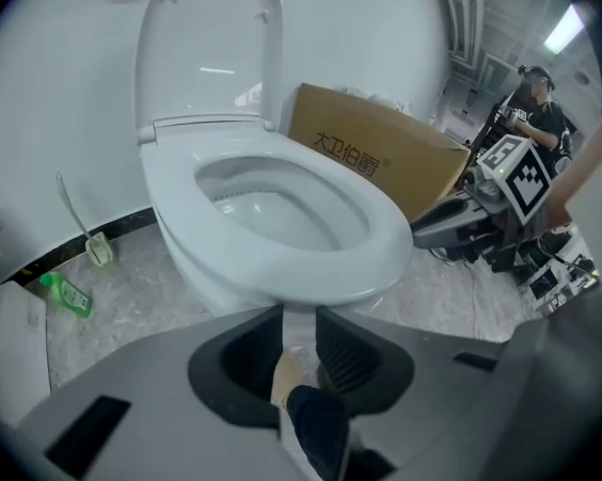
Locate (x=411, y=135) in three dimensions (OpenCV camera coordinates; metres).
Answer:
(0.379, -0.350, 0.423)

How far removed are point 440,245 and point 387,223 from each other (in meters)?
0.072

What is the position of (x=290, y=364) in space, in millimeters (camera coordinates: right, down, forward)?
(-30, 384, 434)

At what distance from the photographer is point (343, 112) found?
54.7 centimetres

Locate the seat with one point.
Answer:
(380, 241)

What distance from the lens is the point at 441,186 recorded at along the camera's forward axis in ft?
1.390

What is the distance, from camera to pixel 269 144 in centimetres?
31.1

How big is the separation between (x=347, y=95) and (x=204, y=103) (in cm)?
54.4

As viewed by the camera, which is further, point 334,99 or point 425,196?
point 334,99

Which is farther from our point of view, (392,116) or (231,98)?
(392,116)

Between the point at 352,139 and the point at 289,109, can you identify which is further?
the point at 289,109

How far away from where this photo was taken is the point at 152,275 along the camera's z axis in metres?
0.475

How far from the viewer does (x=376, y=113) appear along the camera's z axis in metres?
0.466

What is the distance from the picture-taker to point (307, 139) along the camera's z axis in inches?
28.58

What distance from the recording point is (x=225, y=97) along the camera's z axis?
12.28 inches

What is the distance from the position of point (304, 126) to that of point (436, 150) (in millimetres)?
604

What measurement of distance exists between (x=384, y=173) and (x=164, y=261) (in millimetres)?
930

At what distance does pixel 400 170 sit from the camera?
501 mm
